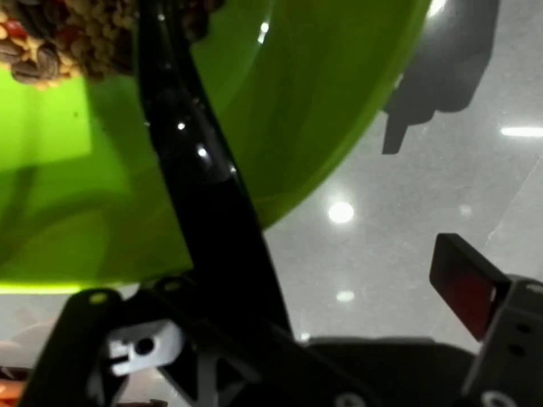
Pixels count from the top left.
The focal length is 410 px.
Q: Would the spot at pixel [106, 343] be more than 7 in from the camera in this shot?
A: no
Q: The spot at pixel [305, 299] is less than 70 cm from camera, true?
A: yes
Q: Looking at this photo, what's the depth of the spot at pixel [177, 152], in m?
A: Its depth is about 0.108 m.
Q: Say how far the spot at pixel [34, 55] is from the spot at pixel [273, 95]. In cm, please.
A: Close to 8.9 cm.
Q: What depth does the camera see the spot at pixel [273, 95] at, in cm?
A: 13.9 cm.
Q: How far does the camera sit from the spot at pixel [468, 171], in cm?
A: It's roughly 22.1 cm from the lens.
